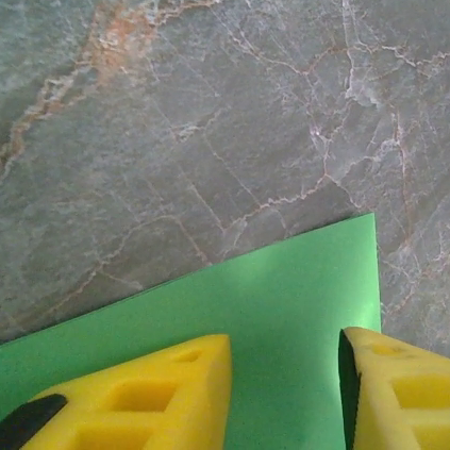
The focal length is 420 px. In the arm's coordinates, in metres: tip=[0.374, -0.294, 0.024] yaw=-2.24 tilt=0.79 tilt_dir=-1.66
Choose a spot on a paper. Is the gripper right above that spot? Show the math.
Paper: at (262, 292)
Going straight down, the gripper lands at: (260, 339)
Offset right in the image: about 0.001 m
Offset up in the image: about 0.011 m
Image right, in the arm's axes = (cos(yaw), sin(yaw)) = (cos(-2.24), sin(-2.24)) = (-0.620, -0.784)
Image up, in the arm's axes = (-sin(yaw), cos(yaw)) = (0.784, -0.620)
Move = offset right * image right + offset up * image up = 0.001 * (-0.620, -0.784) + 0.011 * (0.784, -0.620) = (0.008, -0.008) m
Goal = tip + move = (0.374, -0.294) + (0.008, -0.008) = (0.382, -0.302) m
Distance to move = sqrt(0.008^2 + (-0.008)^2) = 0.011 m
Lined up (within 0.02 m)? 0.011 < 0.02, so yes
